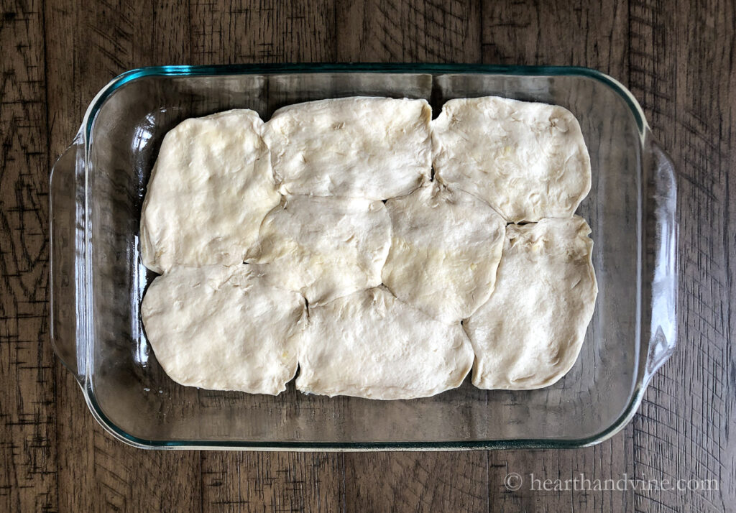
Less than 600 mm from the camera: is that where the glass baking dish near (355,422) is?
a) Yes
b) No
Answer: a) Yes
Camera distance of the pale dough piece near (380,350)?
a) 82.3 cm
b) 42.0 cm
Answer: b) 42.0 cm
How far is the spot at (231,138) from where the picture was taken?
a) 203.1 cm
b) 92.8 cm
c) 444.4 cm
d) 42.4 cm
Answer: d) 42.4 cm
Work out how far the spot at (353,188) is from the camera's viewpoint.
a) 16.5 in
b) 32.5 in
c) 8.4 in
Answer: a) 16.5 in
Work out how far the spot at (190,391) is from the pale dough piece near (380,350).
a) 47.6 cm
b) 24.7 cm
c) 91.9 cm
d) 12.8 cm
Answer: d) 12.8 cm
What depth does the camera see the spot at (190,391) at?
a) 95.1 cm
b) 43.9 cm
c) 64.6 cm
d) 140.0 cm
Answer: b) 43.9 cm
